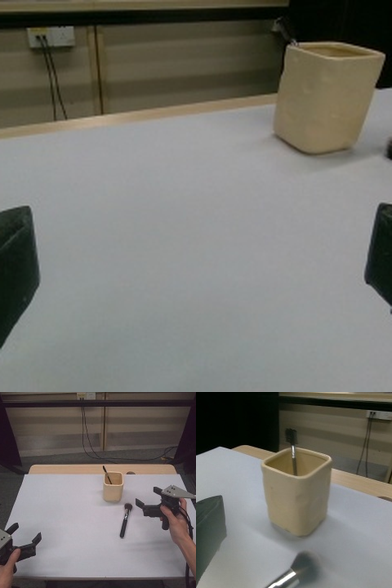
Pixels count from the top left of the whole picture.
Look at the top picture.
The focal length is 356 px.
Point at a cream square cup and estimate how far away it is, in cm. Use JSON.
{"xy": [325, 97], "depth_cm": 36.6}
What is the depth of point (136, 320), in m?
0.216
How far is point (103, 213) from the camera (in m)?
0.308
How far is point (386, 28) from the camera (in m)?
1.118
